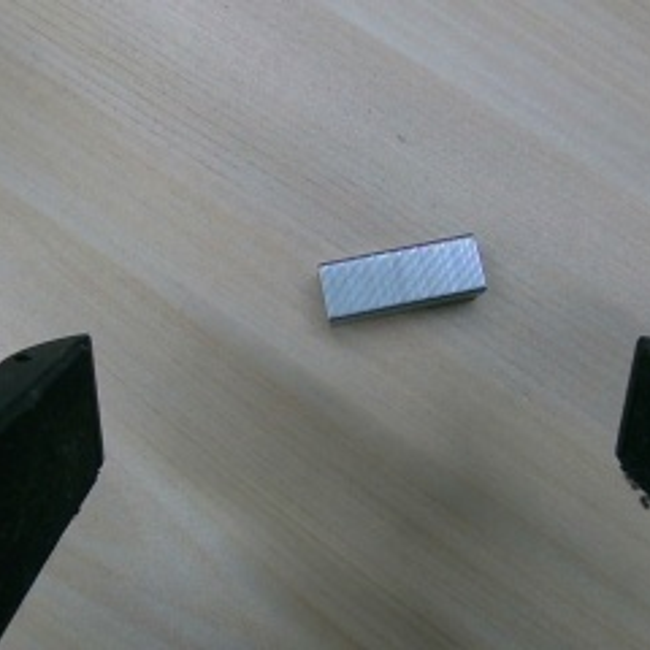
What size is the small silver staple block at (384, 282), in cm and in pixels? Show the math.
Actual span ≈ 3.3 cm
Edge pixels: (323, 294), (480, 265)
Span in pixels = √((480 - 323)² + (294 - 265)²) = 160 px
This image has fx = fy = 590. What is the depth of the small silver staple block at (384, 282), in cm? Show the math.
Depth = focal length · actual span / span in pixels = 590 · 3.3 / 160 = 12.2 cm
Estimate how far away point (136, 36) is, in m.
0.15
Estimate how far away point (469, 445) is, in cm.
12.8
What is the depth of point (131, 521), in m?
0.13
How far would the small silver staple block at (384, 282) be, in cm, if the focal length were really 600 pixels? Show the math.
Depth = focal length · actual span / span in pixels = 600 · 3.3 / 160 = 12.4 cm
